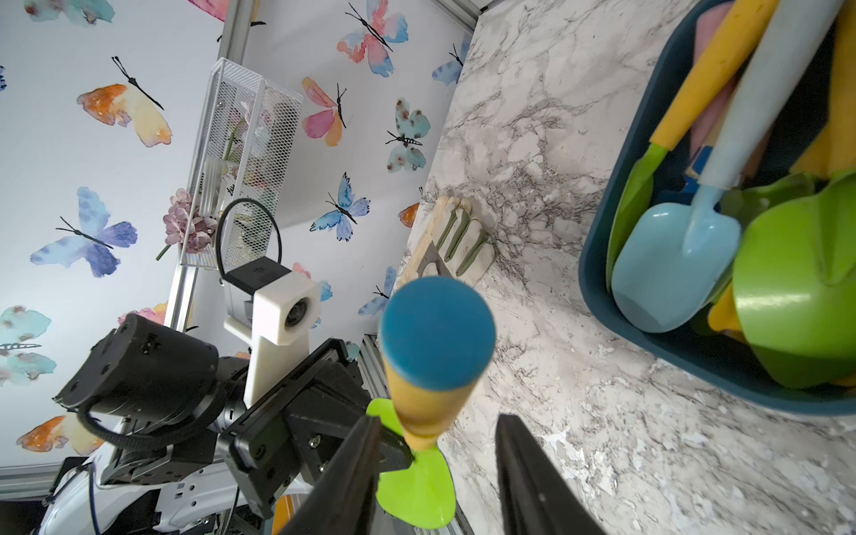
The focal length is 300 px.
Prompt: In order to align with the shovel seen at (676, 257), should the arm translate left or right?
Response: Right

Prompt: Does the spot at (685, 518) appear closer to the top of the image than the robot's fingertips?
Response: No

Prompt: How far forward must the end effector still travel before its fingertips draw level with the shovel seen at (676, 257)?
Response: 13.4 centimeters

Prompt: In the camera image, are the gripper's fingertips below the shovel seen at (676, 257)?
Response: Yes

